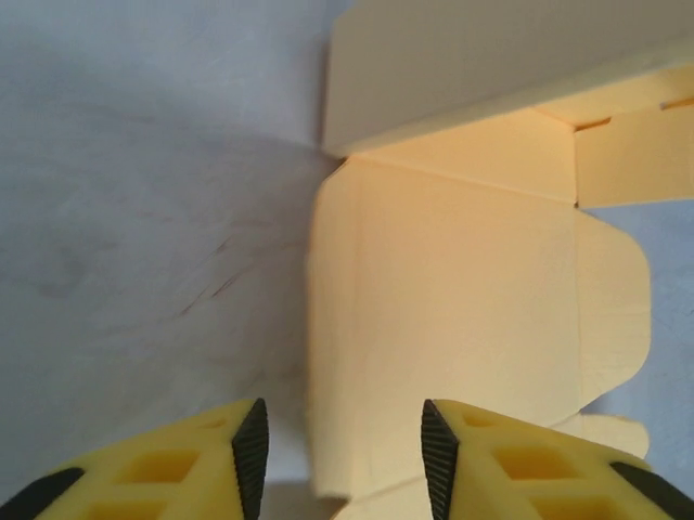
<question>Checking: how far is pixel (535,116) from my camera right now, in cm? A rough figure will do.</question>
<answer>19 centimetres</answer>
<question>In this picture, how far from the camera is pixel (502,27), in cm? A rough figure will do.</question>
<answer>8 centimetres</answer>
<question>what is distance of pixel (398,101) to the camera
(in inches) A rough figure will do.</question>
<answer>4 inches</answer>
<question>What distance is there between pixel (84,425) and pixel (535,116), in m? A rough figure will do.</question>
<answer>0.20 metres</answer>
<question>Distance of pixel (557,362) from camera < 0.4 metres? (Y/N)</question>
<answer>Y</answer>
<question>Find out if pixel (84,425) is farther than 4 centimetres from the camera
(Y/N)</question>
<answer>Y</answer>
